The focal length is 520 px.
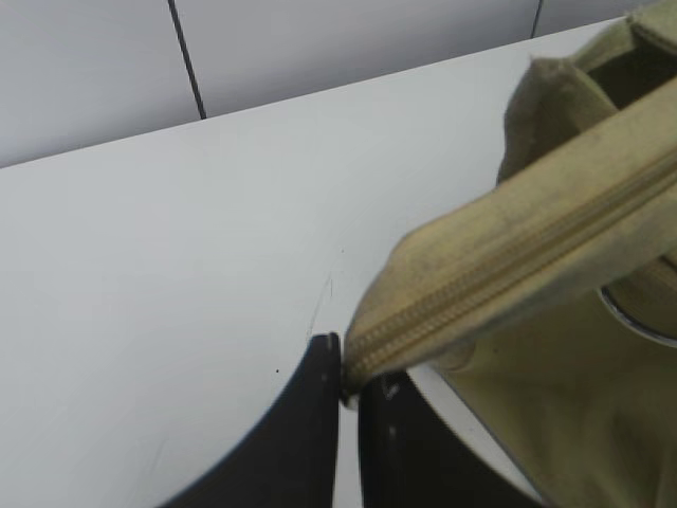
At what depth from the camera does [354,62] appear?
52.2 centimetres

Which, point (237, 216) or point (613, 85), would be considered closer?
point (613, 85)

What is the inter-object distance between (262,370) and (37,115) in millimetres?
305

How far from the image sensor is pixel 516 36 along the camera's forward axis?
582 mm

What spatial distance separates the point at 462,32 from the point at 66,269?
0.44 m

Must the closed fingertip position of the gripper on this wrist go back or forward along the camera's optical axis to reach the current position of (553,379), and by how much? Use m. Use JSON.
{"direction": "forward", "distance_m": 0.130}

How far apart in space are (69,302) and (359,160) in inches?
8.95

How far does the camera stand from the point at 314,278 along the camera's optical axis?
1.103 feet

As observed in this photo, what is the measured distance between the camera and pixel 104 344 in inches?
12.31

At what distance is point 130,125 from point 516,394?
15.32 inches

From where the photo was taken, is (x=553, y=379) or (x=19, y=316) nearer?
(x=553, y=379)

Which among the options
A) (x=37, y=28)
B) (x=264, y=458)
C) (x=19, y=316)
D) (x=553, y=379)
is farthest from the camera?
(x=37, y=28)

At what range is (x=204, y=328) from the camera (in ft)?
1.04

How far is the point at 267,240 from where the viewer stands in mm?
361

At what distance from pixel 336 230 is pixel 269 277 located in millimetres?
59

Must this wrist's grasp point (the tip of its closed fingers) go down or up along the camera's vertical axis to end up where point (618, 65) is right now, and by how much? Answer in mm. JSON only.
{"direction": "up", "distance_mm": 83}

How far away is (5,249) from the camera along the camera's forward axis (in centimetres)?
36.7

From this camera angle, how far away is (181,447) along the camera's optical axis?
0.27 metres

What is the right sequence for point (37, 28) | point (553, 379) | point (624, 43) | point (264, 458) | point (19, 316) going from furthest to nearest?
point (37, 28)
point (19, 316)
point (553, 379)
point (624, 43)
point (264, 458)

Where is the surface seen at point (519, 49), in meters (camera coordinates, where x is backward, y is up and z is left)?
(-0.510, 0.182, -0.176)

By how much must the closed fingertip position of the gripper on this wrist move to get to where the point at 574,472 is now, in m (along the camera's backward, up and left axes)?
(-0.120, -0.072, -0.105)

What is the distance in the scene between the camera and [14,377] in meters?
0.30

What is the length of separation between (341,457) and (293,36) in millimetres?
365

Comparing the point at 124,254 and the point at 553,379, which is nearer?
the point at 553,379

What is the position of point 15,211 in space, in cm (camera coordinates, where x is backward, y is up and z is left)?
(-39.3, 1.9, 24.2)

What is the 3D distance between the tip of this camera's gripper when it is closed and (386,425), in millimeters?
40

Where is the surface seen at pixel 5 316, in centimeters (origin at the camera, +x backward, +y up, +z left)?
(-32.9, -5.0, 20.9)
